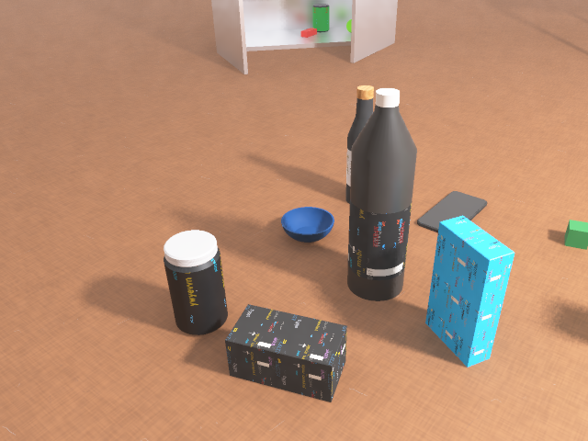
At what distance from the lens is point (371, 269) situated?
760 mm

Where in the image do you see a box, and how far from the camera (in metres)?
[468,288], 0.632 metres

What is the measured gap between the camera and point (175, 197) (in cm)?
108.9

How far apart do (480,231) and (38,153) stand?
111.3cm

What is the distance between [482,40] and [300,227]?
163.1 cm

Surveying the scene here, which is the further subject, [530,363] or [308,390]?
[530,363]

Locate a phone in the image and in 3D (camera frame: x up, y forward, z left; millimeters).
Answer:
[452, 209], at (20, 997, -305)

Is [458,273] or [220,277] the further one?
[220,277]

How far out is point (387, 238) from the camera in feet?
2.393

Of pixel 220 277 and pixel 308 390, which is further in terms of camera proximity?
pixel 220 277

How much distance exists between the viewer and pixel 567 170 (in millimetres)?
1142

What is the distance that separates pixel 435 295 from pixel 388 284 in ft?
0.292

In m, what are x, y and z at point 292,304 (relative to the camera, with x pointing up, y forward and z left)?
(-0.128, 0.788, 0.002)

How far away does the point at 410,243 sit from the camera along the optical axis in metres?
0.920

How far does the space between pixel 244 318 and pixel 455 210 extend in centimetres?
51.4

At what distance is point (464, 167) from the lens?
116.8 centimetres

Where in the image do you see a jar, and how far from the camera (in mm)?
[196,282], 682 mm

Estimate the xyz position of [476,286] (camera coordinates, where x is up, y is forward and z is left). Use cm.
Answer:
(-7.8, 61.6, -21.7)

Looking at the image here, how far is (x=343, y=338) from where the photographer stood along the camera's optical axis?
642 mm

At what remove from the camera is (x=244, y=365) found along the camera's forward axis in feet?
2.135

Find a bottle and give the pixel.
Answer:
(380, 201)
